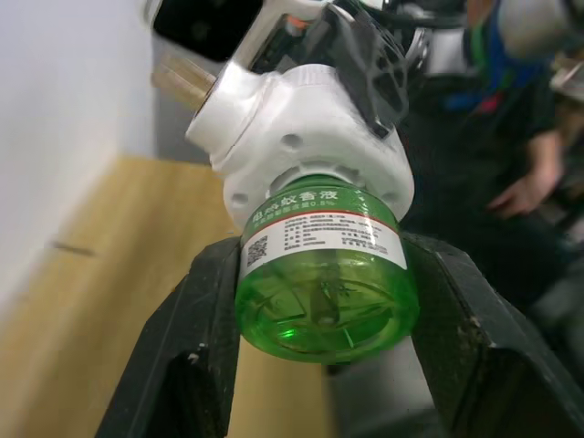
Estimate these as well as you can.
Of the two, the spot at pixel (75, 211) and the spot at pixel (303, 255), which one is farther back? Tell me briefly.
Probably the spot at pixel (75, 211).
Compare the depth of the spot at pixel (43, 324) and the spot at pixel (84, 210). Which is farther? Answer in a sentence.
The spot at pixel (84, 210) lies farther out.
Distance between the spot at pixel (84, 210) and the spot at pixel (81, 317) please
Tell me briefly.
6.1 inches or so.
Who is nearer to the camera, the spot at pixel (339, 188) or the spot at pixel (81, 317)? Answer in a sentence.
The nearer one is the spot at pixel (339, 188).
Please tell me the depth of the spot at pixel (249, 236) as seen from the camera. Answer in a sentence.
I'd estimate 3.3 inches.
